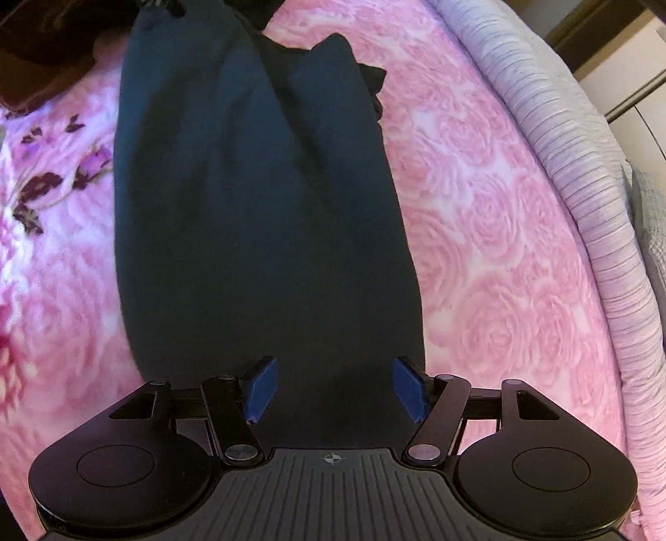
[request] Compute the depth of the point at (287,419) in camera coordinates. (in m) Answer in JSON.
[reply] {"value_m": 0.19}
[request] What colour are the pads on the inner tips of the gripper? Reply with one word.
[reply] Blue
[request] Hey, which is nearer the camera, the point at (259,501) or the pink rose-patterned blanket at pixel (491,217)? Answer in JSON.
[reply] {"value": "point at (259,501)"}
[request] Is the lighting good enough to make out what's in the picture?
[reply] Yes, the scene is lit well enough to see the main things clearly, though the dark cloth shows little detail.
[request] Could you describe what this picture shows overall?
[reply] A black two-fingered gripper is at the bottom of the view, facing a dark piece of cloth laid on a pink, rose-patterned fabric. A pale, ribbed, padded edge runs down the right side, and a dark brown item sits in the top left corner.
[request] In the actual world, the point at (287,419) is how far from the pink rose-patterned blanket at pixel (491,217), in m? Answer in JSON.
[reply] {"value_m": 0.34}
